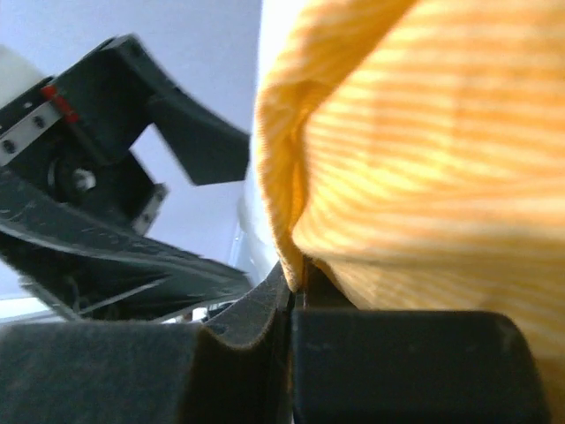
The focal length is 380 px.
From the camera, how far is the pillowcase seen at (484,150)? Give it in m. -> 0.068 metres.
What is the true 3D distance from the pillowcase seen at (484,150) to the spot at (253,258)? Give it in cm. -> 70.8 centimetres.
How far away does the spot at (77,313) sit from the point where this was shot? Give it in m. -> 0.183 metres.
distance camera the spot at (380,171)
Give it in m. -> 0.081 metres.
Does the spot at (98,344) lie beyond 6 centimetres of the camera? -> No.
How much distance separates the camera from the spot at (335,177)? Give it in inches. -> 3.5 inches.
